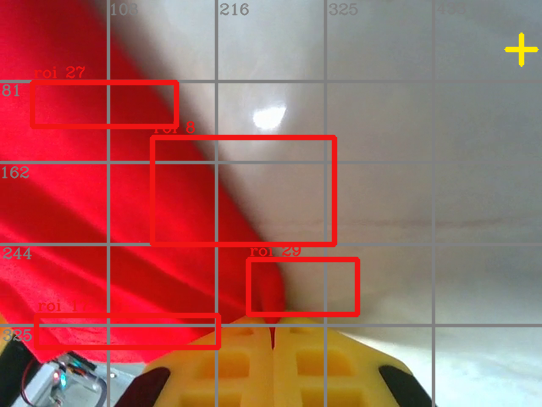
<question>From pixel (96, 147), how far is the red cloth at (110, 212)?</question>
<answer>1.9 centimetres</answer>
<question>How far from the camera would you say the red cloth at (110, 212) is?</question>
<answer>8.4 centimetres</answer>
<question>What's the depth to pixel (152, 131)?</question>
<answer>6.5 centimetres</answer>
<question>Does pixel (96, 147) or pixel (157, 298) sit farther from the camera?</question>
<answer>Pixel (157, 298)</answer>
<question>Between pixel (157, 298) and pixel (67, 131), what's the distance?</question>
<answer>5.3 centimetres</answer>
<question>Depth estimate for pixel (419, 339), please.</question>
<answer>7.9 centimetres</answer>
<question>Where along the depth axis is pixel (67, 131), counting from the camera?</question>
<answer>7.0 centimetres</answer>
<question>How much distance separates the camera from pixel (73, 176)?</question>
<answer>8.0 centimetres</answer>
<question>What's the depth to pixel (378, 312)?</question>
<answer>7.6 centimetres</answer>
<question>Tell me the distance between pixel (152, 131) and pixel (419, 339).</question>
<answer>7.6 centimetres</answer>
